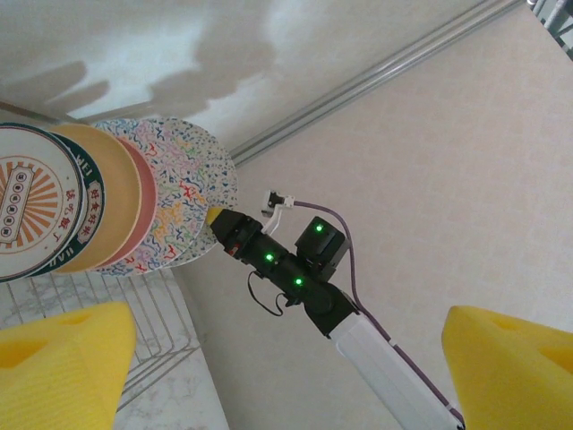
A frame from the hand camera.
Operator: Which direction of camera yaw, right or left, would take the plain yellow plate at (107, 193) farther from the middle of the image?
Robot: right
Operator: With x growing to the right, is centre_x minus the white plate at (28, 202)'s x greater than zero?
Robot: yes
